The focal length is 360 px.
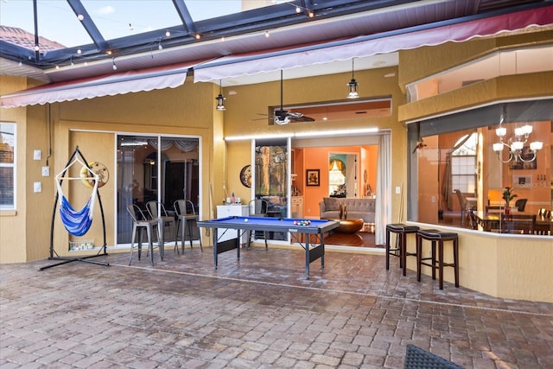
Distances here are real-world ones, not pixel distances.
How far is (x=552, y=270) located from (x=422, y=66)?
3.60m

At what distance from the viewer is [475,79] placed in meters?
5.26

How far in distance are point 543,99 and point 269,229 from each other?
4204mm

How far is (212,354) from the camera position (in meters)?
3.30

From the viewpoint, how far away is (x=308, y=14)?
4.67 meters

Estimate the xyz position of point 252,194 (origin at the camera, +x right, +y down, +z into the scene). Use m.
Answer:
(-0.59, 0.26, 9.03)

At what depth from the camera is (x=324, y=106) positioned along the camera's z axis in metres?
8.71

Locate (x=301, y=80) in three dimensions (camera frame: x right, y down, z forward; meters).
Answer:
(0.58, -2.46, 8.64)

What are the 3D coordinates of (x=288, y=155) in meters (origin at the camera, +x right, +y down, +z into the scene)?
(0.28, -0.68, 8.66)

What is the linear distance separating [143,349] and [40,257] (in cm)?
525

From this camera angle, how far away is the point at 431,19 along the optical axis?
4422mm

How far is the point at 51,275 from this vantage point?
242 inches

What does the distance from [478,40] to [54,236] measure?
8450mm

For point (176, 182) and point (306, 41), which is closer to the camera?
point (306, 41)

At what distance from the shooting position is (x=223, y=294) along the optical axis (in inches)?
201

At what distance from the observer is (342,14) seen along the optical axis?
4574 mm

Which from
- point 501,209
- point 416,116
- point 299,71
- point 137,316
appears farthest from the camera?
point 299,71

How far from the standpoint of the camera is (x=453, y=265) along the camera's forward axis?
5.32m

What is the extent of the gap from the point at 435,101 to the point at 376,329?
3.76m

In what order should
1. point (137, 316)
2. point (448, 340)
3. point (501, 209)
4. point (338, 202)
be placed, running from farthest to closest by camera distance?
point (338, 202) → point (501, 209) → point (137, 316) → point (448, 340)

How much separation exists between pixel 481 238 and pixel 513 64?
7.91 feet

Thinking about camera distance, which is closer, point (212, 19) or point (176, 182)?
point (212, 19)
